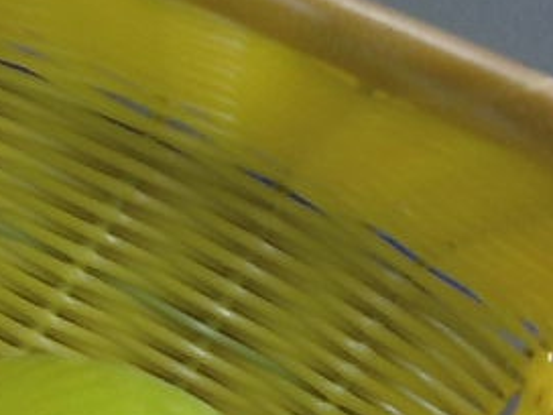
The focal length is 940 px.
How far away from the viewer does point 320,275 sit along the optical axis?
0.205 m

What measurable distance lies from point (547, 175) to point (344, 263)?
0.060 meters

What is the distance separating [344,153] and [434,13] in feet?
0.164

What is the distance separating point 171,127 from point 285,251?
1.44 inches

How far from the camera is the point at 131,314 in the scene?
208mm

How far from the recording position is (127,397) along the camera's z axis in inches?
4.58

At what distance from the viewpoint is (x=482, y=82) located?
0.145 meters

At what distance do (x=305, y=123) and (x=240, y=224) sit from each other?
3.8 centimetres

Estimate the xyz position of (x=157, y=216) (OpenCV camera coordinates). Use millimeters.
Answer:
(-26, 2, 207)

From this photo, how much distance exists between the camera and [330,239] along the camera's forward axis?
0.204 meters

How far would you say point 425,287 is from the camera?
20.3 centimetres

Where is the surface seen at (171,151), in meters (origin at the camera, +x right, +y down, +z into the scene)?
(-0.023, -0.012, 0.205)

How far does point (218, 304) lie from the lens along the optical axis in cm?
20.7

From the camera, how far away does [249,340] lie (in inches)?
8.15

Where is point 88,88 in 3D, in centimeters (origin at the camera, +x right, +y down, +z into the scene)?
(-4.1, -2.6, 20.3)

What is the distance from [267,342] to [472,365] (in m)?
0.044

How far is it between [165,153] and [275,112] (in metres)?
0.036

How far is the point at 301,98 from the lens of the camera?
0.550 ft
